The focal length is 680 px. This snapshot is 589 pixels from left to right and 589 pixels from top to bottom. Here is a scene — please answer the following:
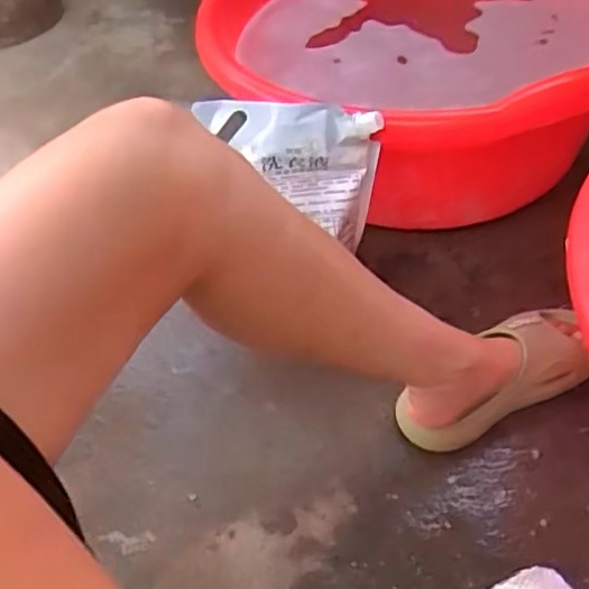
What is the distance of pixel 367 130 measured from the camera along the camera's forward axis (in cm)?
67.8

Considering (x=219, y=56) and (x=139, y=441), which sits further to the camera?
(x=219, y=56)

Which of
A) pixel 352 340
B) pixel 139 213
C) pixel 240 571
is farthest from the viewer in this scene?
pixel 240 571

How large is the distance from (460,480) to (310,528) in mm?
150

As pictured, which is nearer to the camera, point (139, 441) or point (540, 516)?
point (540, 516)

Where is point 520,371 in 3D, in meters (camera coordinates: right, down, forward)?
(0.219, 0.075, 0.659)

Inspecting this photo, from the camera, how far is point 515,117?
0.702 metres

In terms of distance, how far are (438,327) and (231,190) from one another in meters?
0.256

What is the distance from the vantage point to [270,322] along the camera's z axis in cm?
50.6

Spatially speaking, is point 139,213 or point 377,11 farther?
point 377,11

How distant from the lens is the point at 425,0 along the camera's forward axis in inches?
38.09

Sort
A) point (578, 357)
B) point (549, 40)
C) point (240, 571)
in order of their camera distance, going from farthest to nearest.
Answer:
point (549, 40) > point (578, 357) > point (240, 571)

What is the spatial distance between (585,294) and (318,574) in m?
0.335

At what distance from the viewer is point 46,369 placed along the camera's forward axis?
0.360m

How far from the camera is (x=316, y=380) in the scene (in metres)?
0.734

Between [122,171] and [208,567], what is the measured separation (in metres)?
0.404

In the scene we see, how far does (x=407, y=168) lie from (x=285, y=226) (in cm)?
36.2

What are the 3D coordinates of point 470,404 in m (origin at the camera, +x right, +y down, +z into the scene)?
(0.169, 0.106, 0.654)

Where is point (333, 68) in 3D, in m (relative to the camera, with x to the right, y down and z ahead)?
(0.051, -0.294, 0.884)

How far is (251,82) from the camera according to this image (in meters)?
0.793

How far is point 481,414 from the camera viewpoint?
66.4 centimetres

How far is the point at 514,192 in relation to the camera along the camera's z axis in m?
0.827

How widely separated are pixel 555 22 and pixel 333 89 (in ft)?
1.086
